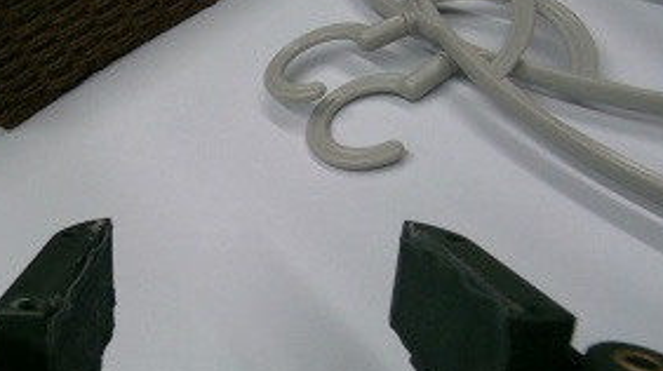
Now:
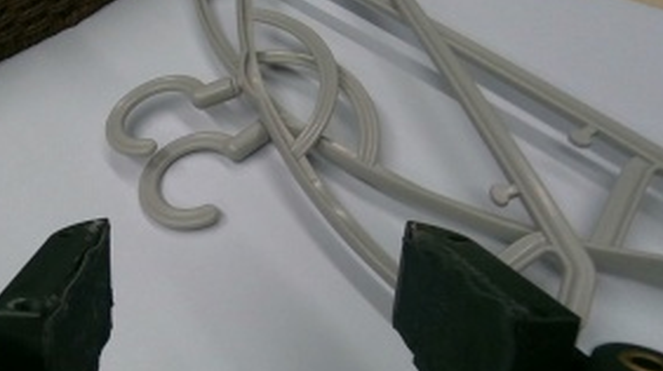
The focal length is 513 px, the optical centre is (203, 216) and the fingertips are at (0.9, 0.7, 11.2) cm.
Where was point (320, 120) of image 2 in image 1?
[518, 44]
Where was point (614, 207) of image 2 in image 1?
out of view
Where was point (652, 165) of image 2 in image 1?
out of view
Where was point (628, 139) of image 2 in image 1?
out of view
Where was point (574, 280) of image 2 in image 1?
out of view
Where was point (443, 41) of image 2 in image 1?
out of view
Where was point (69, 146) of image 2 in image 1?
[222, 107]
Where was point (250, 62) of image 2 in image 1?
out of view
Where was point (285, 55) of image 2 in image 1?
out of view
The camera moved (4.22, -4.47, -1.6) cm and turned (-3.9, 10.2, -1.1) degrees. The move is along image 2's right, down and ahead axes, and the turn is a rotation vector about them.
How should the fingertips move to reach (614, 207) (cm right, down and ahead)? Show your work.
Match in image 1: out of view, so can't triangulate
Depth ≈ 21.0 cm
Right of the camera ≈ 17.0 cm
Down from the camera ≈ -0.3 cm
From the fingertips = (right, down, depth) − fingertips = (17.0, -0.3, 21.0) − (0.9, 0.7, 11.2) = (16.1, -1.0, 9.8) cm
Between the fingers? no
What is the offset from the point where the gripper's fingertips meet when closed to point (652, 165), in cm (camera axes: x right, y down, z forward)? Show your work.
Match in image 1: out of view, so can't triangulate
Depth ≈ 21.3 cm
Right of the camera ≈ 18.8 cm
Down from the camera ≈ -2.1 cm
From the fingertips = (right, down, depth) − fingertips = (18.8, -2.1, 21.3) − (0.9, 0.7, 11.2) = (17.9, -2.8, 10.1) cm
Between the fingers? no
